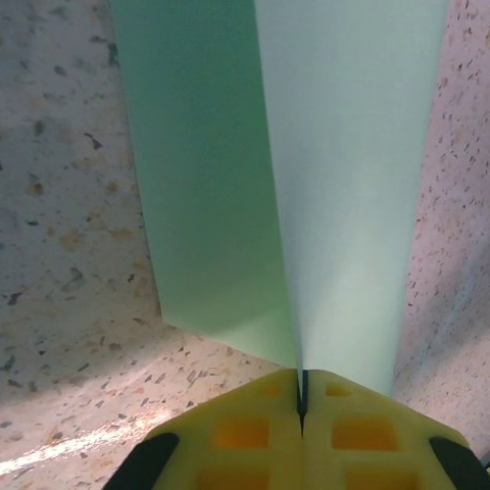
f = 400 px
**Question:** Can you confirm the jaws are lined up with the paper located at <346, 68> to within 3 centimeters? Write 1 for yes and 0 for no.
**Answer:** 0

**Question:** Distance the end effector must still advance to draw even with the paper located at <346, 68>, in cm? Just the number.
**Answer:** 4.1

